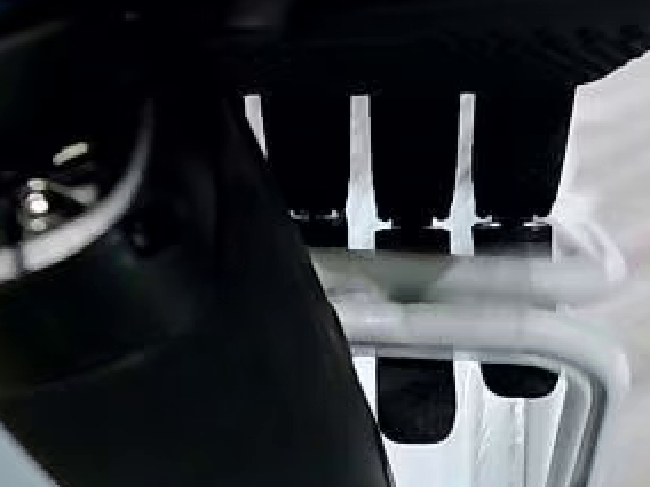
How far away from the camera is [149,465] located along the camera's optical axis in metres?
0.06

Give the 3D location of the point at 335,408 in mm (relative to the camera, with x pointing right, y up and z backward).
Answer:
(1, -17, -71)

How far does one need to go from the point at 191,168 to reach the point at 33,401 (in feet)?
0.08

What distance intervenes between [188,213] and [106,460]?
25 millimetres

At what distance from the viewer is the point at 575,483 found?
145 mm

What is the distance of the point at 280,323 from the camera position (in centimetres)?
6.4

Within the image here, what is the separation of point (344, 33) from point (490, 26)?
1.2 centimetres

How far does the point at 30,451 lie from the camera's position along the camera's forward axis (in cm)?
6.4

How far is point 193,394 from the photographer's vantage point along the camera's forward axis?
6.0 centimetres

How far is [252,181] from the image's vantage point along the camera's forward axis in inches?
2.47

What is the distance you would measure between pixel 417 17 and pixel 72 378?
4.0cm

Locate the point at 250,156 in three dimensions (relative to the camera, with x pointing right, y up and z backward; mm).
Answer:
(-7, 8, -64)

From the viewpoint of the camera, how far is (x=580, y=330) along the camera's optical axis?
0.343ft

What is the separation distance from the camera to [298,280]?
6.7cm

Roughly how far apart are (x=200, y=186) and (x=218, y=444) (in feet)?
0.08

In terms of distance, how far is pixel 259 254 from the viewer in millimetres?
62

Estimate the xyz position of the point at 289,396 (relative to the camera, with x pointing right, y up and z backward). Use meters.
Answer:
(-0.003, -0.015, -0.066)
